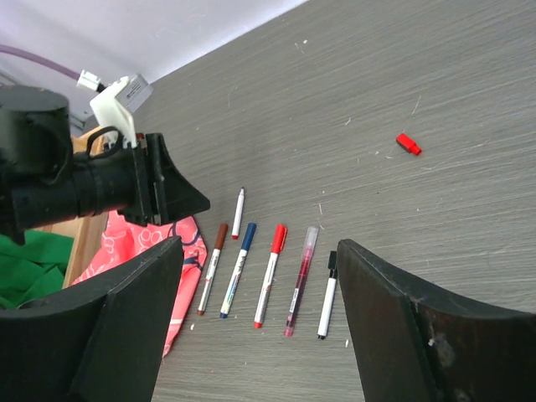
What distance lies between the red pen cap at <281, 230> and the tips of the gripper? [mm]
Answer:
310mm
